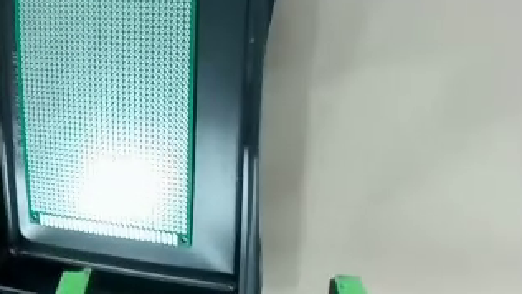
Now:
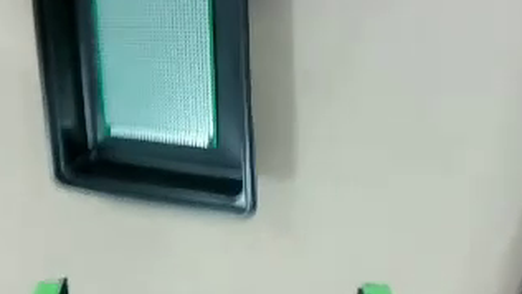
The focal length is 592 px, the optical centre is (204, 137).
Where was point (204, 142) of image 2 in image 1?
[175, 239]
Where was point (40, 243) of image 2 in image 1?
out of view
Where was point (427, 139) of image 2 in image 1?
[468, 235]
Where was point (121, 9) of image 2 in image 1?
[59, 57]
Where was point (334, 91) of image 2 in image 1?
[358, 179]
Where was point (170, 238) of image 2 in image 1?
out of view
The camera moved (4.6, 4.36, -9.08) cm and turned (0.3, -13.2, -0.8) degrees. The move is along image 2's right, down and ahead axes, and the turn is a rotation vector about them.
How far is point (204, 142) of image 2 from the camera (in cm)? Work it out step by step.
Match in image 1: (175, 239)
Lens distortion: small
Without the rotation = (175, 239) rotated by (-0.3, 13.2, 0.8) degrees = (311, 244)
Shift in x = 311 − 204 = 107 px
Pixels from centre = 311 − 204 = 107 px
Depth = (focal length × move right − pixels from centre × move ahead) / shift = (592 × 4.6 − 107 × (-9.08)) / 107 = (2723.2 − (-971.56)) / 107 = 3694.76 / 107 = 34.5 cm
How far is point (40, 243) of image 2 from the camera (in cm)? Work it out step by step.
Match in image 1: out of view, so can't triangulate
Estimated depth ≈ 44.6 cm
